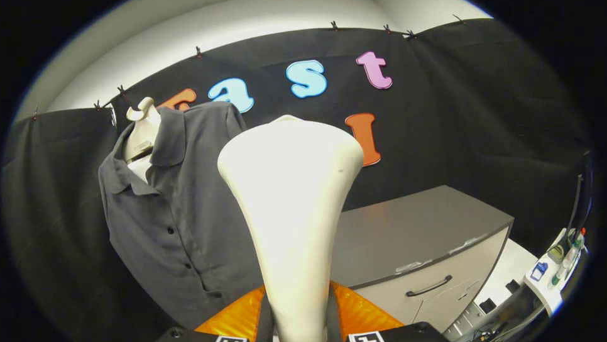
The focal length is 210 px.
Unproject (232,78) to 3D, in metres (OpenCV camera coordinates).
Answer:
(-0.375, -0.595, 0.968)

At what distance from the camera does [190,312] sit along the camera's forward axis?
356 mm

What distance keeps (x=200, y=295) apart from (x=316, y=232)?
18.78 inches

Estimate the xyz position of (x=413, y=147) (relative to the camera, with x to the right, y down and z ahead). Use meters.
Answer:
(0.680, -0.191, 1.146)

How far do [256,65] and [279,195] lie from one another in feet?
3.73

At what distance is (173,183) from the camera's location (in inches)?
14.49

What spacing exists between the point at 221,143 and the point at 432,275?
1.773ft

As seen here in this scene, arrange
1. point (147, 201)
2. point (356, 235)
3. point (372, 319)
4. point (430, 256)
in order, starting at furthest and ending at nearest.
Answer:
point (356, 235), point (147, 201), point (430, 256), point (372, 319)

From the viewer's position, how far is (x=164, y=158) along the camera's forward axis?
34.6 centimetres

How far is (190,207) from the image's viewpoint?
1.229 ft

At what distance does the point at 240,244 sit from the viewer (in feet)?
1.26

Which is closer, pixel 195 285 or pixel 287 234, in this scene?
pixel 287 234

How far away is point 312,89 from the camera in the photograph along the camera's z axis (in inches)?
40.65

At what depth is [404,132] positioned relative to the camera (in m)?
1.13

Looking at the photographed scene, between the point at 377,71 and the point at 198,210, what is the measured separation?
124.6cm

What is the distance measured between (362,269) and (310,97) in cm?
96.7

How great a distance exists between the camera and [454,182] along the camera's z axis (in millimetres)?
1112

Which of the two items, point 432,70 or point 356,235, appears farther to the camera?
point 432,70

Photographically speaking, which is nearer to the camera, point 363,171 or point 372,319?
point 372,319

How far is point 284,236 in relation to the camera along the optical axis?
0.340 ft

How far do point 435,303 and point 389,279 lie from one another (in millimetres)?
254

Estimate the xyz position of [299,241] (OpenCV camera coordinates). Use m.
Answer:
(-0.002, 0.042, 0.103)

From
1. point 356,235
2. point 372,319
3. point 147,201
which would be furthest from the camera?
point 356,235
